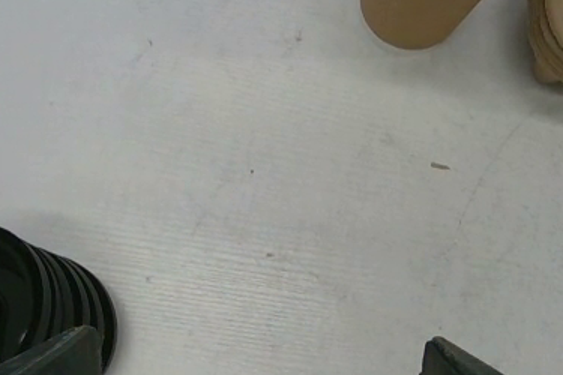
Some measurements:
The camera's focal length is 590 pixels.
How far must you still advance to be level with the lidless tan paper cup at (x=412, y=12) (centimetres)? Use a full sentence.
The remaining forward travel before the fingers are even with the lidless tan paper cup at (x=412, y=12) is 24.7cm.
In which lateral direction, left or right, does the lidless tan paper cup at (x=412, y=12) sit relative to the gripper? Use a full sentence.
The lidless tan paper cup at (x=412, y=12) lies to the gripper's right.
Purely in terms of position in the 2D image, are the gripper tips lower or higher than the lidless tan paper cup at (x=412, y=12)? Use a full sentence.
In the 2D image, the gripper tips appear lower than the lidless tan paper cup at (x=412, y=12).
